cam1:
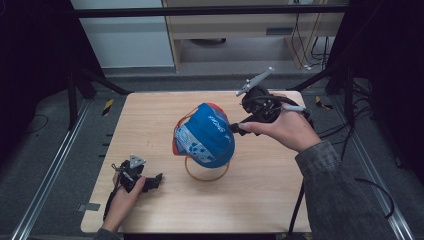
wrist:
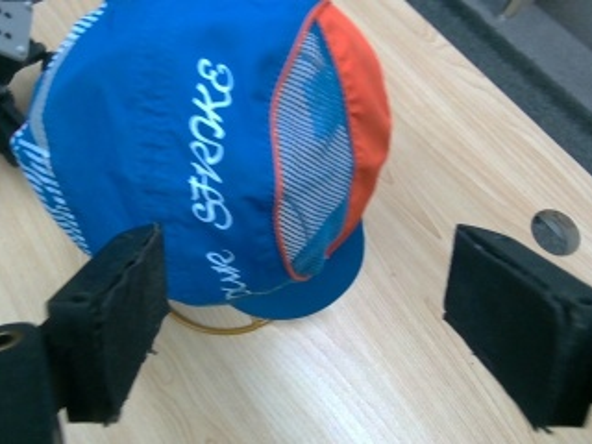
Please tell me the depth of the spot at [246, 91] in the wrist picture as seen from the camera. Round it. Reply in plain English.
Approximately 5 inches.
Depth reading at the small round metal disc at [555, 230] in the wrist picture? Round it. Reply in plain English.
Roughly 17 inches from the viewpoint.
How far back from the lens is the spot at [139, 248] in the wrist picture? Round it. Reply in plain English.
3 inches, roughly.
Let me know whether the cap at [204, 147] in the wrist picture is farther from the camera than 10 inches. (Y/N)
N
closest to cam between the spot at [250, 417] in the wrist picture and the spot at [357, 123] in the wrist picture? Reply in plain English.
The spot at [357, 123] in the wrist picture.
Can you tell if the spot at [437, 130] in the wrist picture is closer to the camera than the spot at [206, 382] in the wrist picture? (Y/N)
N
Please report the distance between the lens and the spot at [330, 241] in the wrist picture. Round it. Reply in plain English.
I'd estimate 8 inches.
